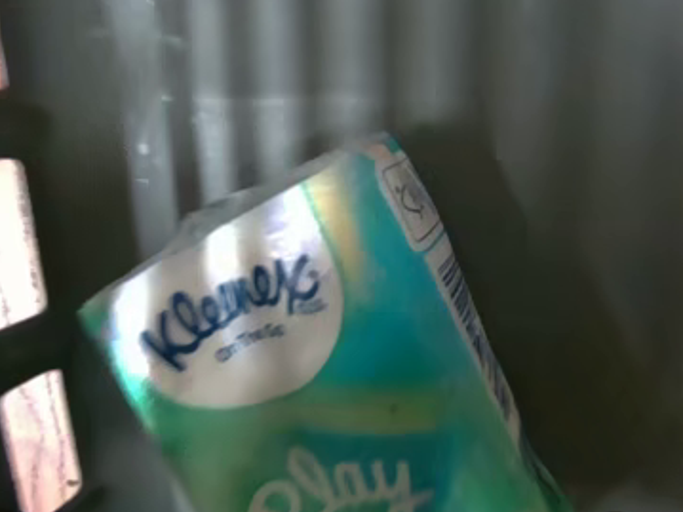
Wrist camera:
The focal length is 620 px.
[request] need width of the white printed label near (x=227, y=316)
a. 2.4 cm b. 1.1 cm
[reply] a. 2.4 cm
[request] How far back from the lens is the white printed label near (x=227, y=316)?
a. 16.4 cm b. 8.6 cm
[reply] b. 8.6 cm
